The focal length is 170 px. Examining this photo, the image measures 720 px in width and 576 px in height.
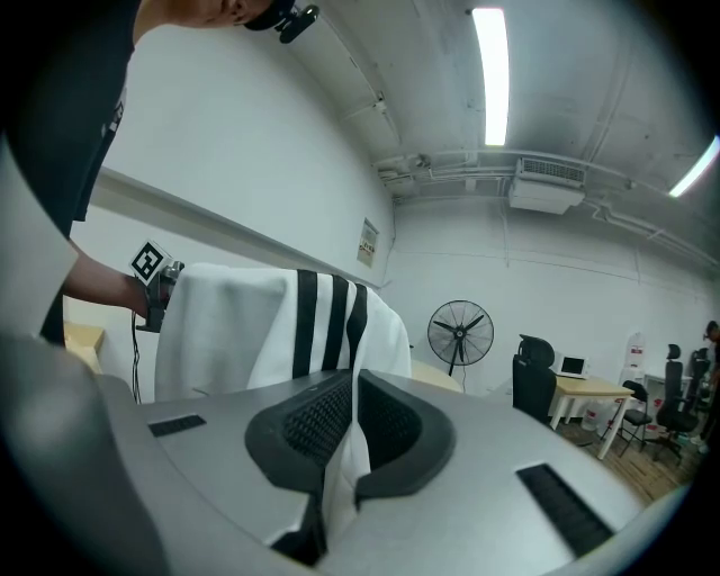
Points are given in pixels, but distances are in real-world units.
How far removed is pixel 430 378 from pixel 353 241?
5.141 feet

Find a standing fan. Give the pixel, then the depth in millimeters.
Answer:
(459, 332), 1818 millimeters

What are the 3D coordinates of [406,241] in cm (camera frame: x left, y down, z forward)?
(-76.7, -75.7, 271.0)

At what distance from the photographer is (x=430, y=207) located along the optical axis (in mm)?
2601

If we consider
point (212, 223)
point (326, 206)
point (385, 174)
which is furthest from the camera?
point (385, 174)

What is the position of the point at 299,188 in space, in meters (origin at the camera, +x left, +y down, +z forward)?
(0.483, -0.791, 1.214)

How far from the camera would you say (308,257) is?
142.7 cm

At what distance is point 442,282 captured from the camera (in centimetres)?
233.5

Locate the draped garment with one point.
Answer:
(270, 332)

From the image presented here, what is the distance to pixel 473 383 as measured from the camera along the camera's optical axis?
1.871m

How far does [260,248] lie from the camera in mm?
1171

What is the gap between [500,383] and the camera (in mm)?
1699

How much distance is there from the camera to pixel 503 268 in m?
1.954

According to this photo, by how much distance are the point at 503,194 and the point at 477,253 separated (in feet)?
3.550

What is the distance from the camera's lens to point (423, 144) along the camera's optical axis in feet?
5.896

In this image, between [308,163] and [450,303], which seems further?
[450,303]

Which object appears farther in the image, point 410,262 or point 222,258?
point 410,262

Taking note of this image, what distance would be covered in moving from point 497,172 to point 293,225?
8.629 ft

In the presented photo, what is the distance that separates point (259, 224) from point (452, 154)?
8.135ft
